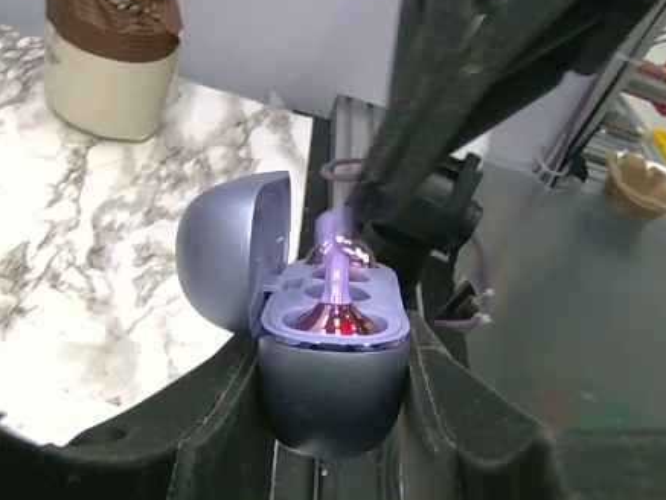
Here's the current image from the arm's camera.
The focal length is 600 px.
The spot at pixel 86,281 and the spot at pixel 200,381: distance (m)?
0.38
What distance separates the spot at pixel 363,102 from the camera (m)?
0.77
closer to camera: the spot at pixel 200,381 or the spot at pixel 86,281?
spot at pixel 200,381
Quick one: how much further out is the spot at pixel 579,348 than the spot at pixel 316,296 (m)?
0.44
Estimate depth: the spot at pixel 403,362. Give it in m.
0.12
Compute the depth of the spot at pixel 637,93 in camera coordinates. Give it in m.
1.21
